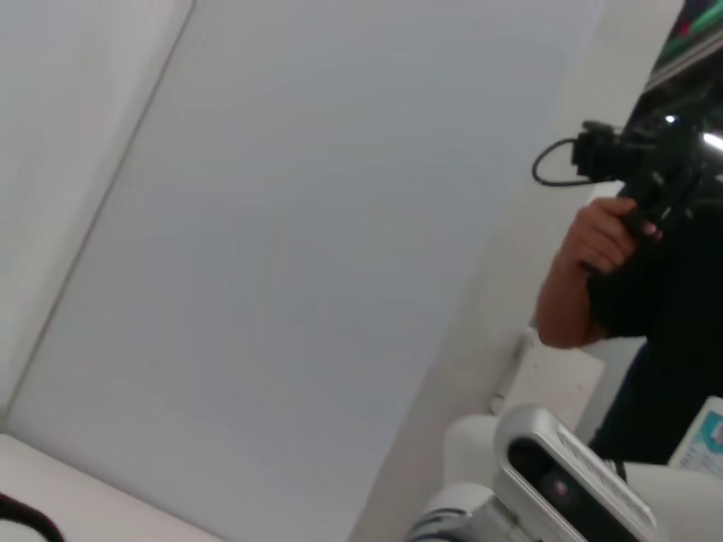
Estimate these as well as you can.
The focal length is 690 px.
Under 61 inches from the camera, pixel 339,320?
yes
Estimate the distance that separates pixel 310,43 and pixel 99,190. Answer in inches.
Estimated: 10.3 inches.
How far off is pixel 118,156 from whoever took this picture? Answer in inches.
I'd estimate 28.2 inches.
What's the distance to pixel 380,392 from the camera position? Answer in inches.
Roughly 28.3 inches from the viewpoint.
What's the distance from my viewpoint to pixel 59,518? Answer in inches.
24.8 inches or so.
